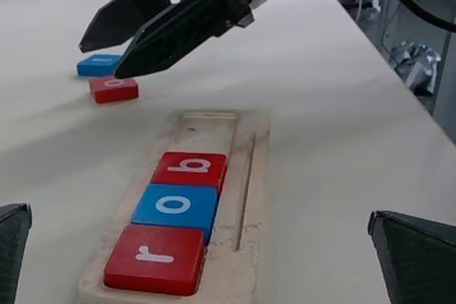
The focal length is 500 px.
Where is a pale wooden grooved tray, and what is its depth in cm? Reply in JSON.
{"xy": [221, 303], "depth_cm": 15.2}
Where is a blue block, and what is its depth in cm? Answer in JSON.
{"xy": [167, 205], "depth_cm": 19.3}
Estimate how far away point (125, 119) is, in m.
0.288
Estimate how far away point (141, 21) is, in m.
0.334
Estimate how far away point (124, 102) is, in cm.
31.0
